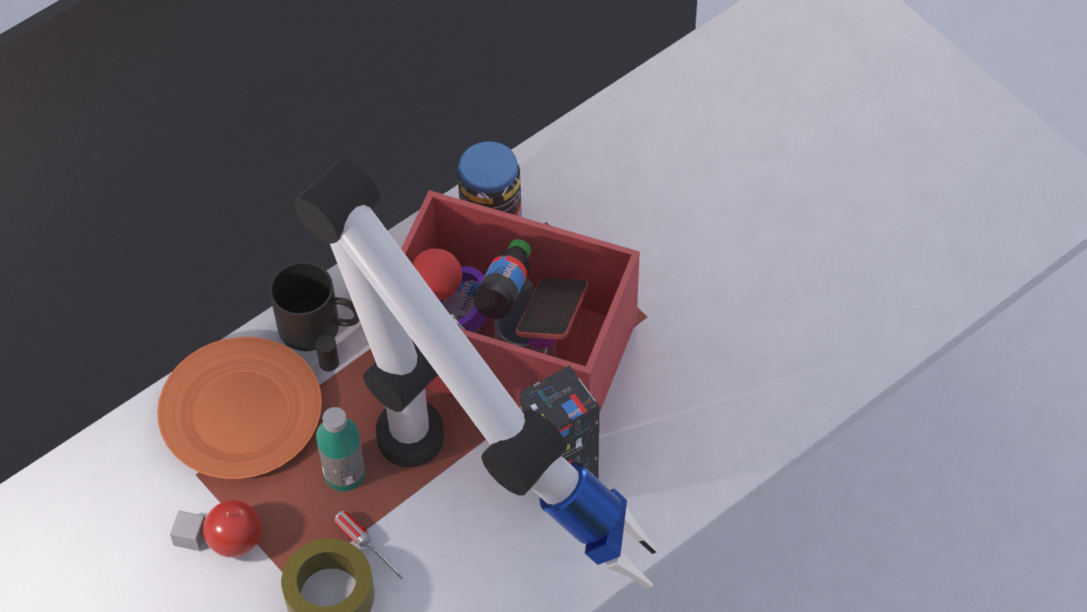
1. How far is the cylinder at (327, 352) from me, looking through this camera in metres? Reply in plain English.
Approximately 3.00 m.
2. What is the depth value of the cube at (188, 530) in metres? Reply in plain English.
Approximately 2.87 m.
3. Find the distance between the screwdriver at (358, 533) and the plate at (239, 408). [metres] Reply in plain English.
Straight line: 0.26 m.
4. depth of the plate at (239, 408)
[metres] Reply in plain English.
3.01 m or so.
